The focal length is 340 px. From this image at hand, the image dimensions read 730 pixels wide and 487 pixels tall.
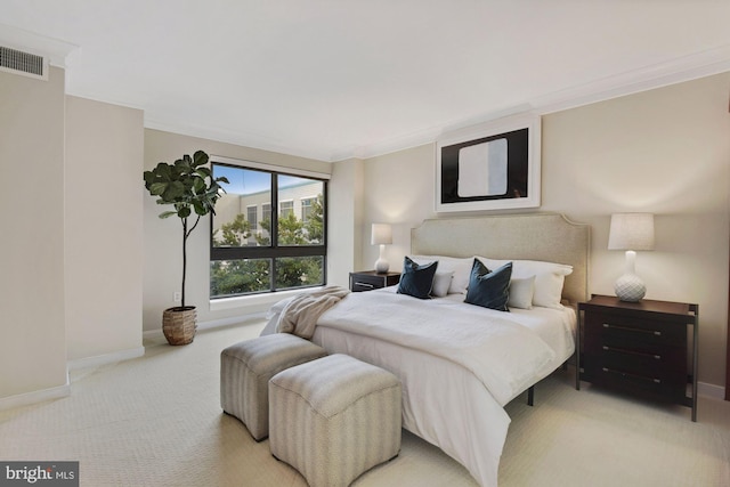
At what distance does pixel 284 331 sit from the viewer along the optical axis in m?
2.77

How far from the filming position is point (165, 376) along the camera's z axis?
3.03 m

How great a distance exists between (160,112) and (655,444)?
17.0 feet

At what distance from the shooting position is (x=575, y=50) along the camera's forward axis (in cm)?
255

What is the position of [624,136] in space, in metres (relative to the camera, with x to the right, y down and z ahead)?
(2.30, -0.95, 3.04)

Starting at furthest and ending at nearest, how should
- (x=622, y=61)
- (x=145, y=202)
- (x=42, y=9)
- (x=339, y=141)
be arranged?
(x=339, y=141) → (x=145, y=202) → (x=622, y=61) → (x=42, y=9)

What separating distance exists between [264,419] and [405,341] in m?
0.99

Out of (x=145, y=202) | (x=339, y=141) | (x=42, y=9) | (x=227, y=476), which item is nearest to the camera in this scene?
(x=227, y=476)

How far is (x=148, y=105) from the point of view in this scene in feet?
12.0

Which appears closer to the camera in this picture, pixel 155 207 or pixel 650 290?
pixel 650 290

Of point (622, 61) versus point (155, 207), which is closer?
point (622, 61)

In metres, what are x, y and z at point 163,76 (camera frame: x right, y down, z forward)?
(-1.77, -1.46, 3.01)

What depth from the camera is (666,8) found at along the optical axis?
2.09 m

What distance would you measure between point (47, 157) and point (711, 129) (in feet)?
16.8

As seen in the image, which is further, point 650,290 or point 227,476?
point 650,290

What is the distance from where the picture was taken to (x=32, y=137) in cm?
256

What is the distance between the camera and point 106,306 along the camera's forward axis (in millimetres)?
3412

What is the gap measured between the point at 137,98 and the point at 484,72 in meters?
3.34

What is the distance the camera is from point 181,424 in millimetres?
2260

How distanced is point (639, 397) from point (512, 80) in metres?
2.75

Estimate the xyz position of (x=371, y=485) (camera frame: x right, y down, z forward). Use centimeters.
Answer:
(3, 121, 172)

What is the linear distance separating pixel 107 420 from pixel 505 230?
3792mm

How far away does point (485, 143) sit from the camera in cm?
396
